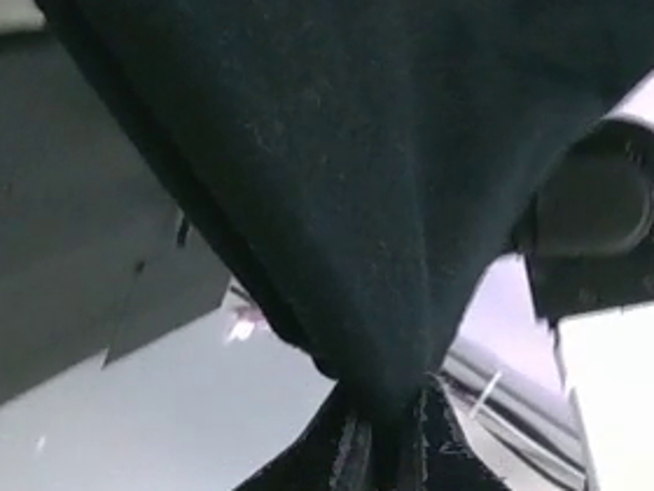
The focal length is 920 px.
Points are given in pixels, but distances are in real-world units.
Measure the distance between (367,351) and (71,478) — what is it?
0.801 ft

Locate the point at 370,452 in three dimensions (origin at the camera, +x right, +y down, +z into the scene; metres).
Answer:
(0.005, 0.024, 0.106)

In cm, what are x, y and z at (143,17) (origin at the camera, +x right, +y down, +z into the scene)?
(-2.4, -3.1, 12.9)

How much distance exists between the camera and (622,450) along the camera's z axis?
0.318 metres

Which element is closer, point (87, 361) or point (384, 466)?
point (384, 466)

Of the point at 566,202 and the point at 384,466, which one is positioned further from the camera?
the point at 566,202

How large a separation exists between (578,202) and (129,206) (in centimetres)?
14.5

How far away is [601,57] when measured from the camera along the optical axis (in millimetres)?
218

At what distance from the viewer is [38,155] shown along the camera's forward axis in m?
0.235

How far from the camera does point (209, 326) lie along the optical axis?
38.0 centimetres

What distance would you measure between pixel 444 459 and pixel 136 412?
283mm

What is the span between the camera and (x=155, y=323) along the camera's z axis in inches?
13.29

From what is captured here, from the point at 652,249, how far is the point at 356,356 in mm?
200

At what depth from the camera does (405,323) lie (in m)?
0.143

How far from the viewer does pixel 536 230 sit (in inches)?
12.26

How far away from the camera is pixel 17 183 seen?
0.233 m

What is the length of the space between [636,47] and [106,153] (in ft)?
0.468

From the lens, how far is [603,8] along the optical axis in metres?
0.219

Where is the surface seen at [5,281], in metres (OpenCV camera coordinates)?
(-0.083, 0.010, 0.250)
